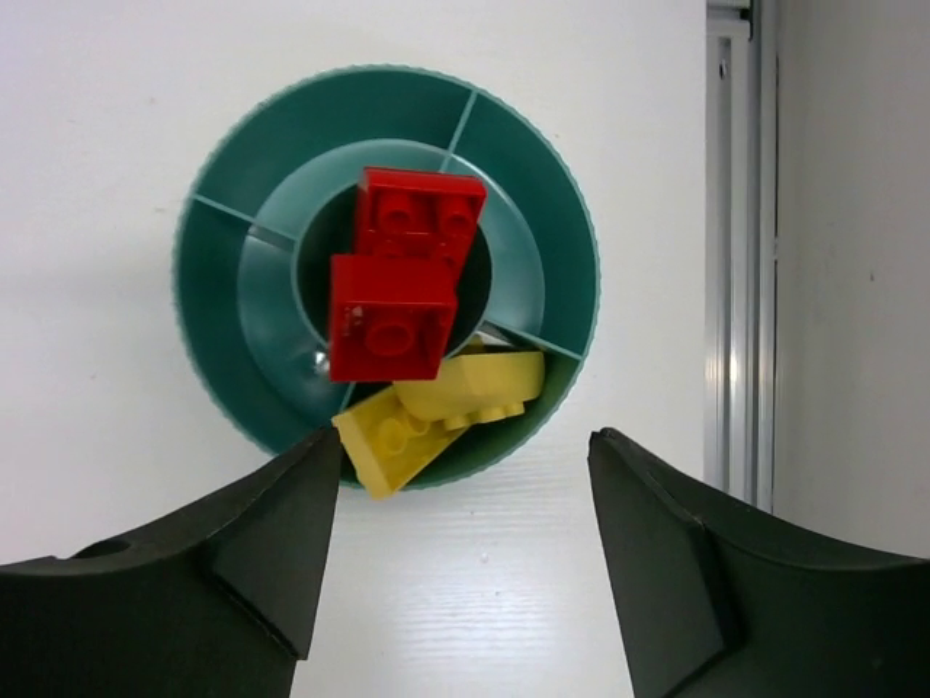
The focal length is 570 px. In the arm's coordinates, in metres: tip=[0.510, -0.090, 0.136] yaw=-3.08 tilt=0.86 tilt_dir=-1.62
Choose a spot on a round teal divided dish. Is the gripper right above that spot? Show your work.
Round teal divided dish: pixel (243, 345)
Going straight down, the gripper lands at: (447, 417)
Offset right in the picture ~ -0.084 m
Offset up in the picture ~ 0.026 m
Picture right, in the arm's axes = (cos(yaw), sin(yaw)) = (cos(-3.08), sin(-3.08)) = (-0.998, -0.062)
Picture up, in the arm's axes = (-sin(yaw), cos(yaw)) = (0.062, -0.998)
Move = offset right * picture right + offset up * picture up = -0.084 * (-0.998, -0.062) + 0.026 * (0.062, -0.998) = (0.085, -0.021) m
New position = tip + move = (0.510, -0.090) + (0.085, -0.021) = (0.595, -0.111) m
Length of the move = sqrt(0.085**2 + (-0.021)**2) = 0.088 m
Lined up (within 0.02 m)? 0.088 >= 0.02, so no
